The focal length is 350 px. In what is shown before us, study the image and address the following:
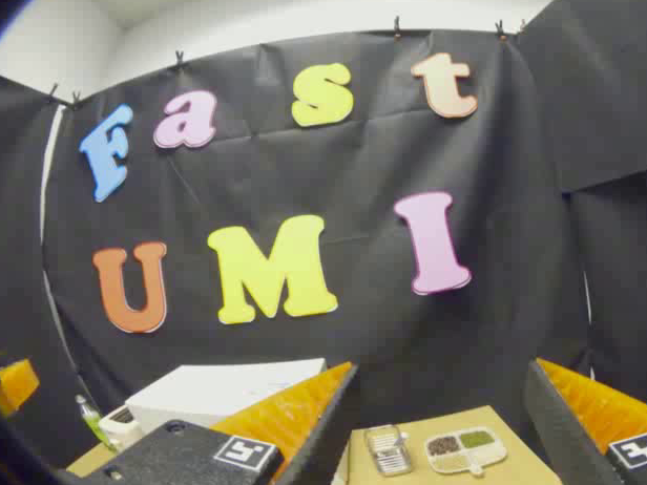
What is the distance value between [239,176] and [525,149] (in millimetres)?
885

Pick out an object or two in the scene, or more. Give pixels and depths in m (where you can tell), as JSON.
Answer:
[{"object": "pale divided tray", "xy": [467, 449], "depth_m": 0.491}, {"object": "microwave oven", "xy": [217, 392]}, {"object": "small clear box", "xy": [389, 449]}]

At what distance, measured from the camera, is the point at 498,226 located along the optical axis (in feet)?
2.885

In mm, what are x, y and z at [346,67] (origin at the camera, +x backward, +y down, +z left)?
(-982, -661, -32)

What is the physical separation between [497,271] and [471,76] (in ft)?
2.510

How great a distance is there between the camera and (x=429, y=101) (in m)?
0.932

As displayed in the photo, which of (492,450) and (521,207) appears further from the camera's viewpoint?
(521,207)

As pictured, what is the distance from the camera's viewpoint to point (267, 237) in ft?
3.161

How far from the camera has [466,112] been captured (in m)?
0.927

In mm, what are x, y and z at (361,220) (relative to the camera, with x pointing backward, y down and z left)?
(-934, -69, -107)

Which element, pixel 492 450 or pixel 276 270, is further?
pixel 276 270

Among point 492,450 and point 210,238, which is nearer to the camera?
point 492,450

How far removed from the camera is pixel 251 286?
94.5 cm

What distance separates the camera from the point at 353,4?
1.009 meters

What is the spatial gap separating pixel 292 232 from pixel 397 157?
39.1cm

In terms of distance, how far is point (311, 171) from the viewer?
3.169 feet

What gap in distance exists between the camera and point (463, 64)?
3.042 ft

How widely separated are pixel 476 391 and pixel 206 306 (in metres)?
0.873
